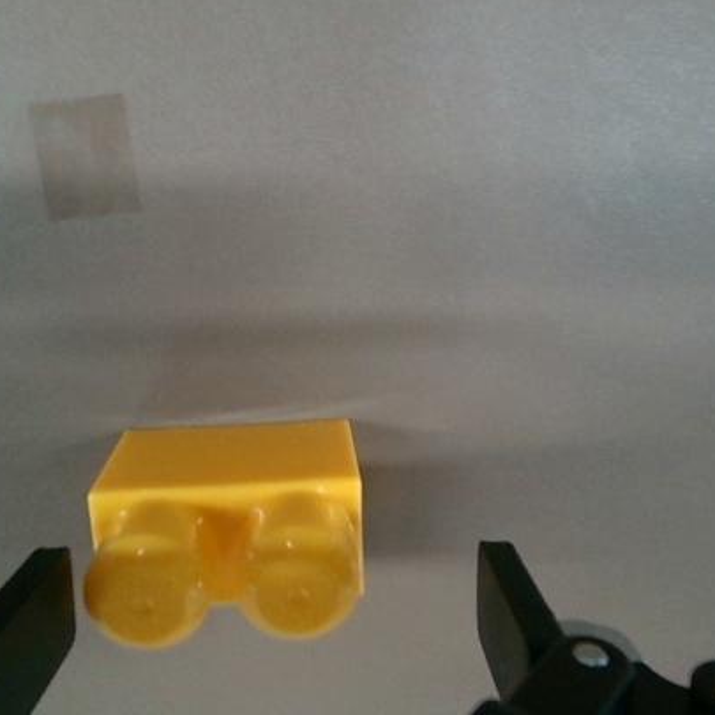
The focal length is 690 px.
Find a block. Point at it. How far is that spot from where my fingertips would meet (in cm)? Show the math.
Where the fingertips would meet: pixel (278, 557), depth ≈ 16.4 cm
Block: pixel (207, 516), depth ≈ 15.5 cm
Forward = object depth − fingertip depth = 15.5 − 16.4 = -0.9 cm
Right of the fingertips ≈ -1.6 cm
Down from the fingertips ≈ -1.3 cm
Total distance = √(forward² + right² + down²) = √((-0.9)² + (-1.6)² + (-1.3)²) = 2.2 cm
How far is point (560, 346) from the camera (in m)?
0.19
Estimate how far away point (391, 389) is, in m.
0.19
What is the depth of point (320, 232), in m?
0.18
